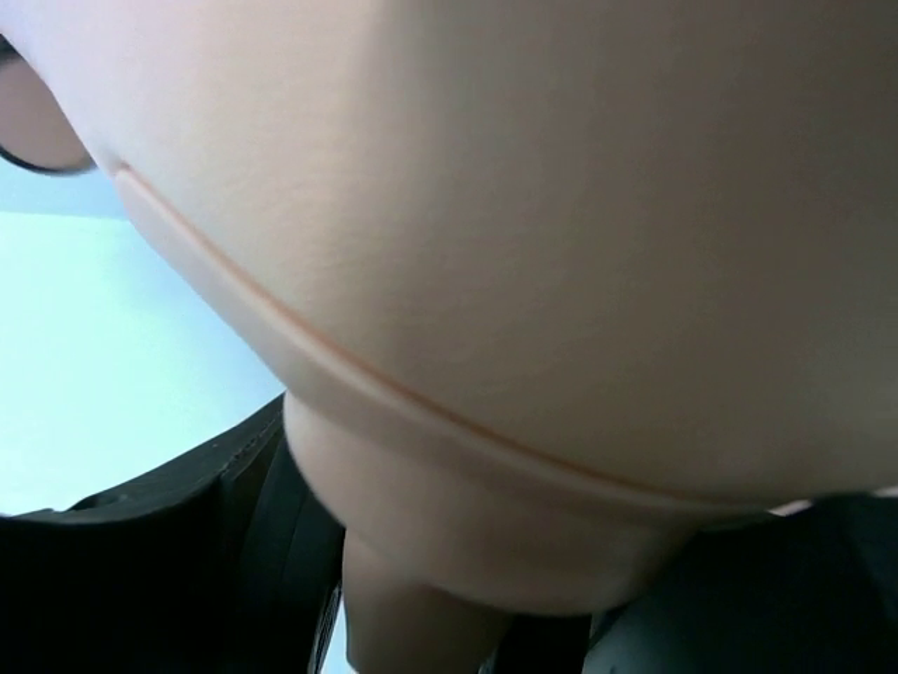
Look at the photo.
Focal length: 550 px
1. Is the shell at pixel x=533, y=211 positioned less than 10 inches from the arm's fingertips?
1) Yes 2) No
1
